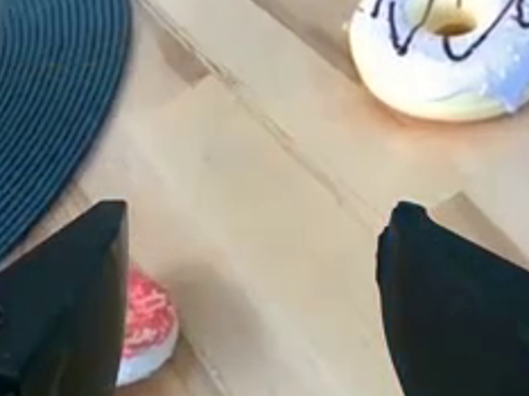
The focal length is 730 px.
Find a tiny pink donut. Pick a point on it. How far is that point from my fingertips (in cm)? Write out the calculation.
Where the fingertips would meet: pixel (265, 243), depth: about 11.0 cm
Tiny pink donut: pixel (143, 324), depth: about 25.0 cm
Ahead = object depth - fingertip depth = 25.0 - 11.0 = 14.0 cm
Right of the fingertips: about -2.9 cm
Down from the fingertips: about 5.2 cm
Distance = sqrt(ahead^2 + right^2 + down^2) = sqrt(14.0^2 + (-2.9)^2 + 5.2^2) = 15.2 cm
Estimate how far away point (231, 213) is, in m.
0.297
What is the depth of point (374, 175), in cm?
29.1
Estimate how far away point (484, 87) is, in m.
0.279
